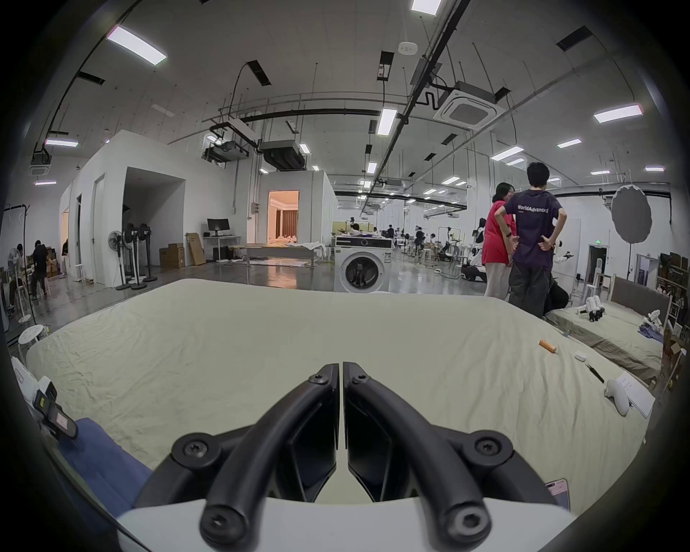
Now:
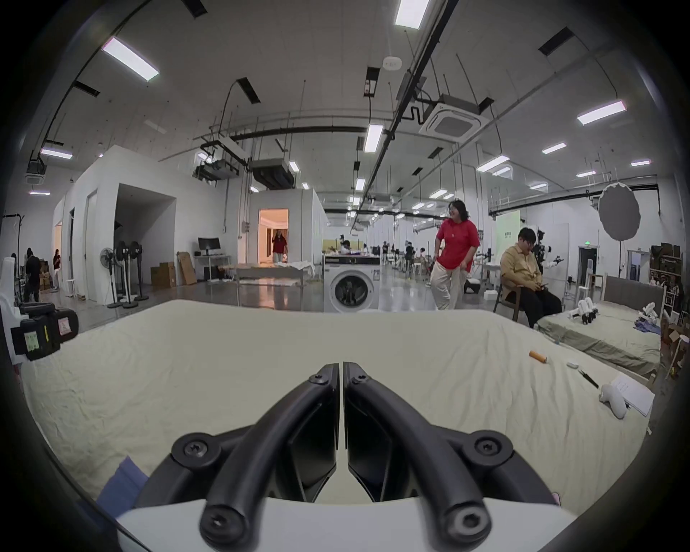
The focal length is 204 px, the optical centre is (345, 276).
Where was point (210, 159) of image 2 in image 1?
[220, 140]
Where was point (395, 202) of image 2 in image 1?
[406, 186]
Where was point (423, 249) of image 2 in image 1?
[433, 235]
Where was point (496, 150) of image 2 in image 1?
[511, 141]
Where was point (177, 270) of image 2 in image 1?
[186, 251]
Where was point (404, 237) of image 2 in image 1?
[414, 222]
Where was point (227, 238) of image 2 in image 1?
[236, 218]
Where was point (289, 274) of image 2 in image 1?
[299, 254]
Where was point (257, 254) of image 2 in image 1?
[267, 234]
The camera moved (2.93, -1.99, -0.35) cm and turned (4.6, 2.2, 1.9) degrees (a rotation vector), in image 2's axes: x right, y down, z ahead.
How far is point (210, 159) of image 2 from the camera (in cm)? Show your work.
Match in image 1: (220, 140)
Lens distortion: too large to triangulate
Depth ~ 472.5 cm
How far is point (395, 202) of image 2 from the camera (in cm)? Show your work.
Match in image 1: (406, 186)
Lens distortion: too large to triangulate
Depth ~ 847.4 cm
